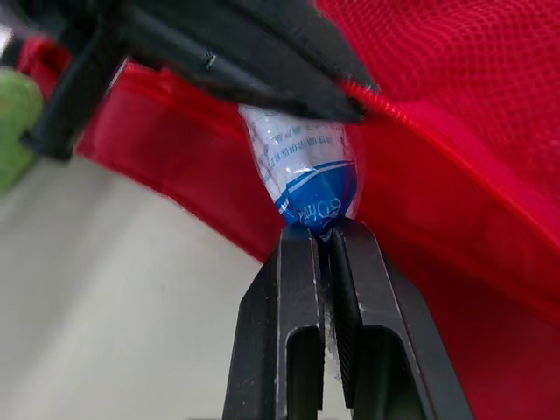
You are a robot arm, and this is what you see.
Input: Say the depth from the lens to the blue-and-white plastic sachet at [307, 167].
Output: That's 8.7 centimetres.
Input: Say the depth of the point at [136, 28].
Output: That's 8.7 centimetres.
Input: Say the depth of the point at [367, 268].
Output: That's 6.8 centimetres.
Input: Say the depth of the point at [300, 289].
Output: That's 6.4 centimetres.
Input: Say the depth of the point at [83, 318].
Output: That's 15.8 centimetres.
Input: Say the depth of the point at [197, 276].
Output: That's 14.3 centimetres.
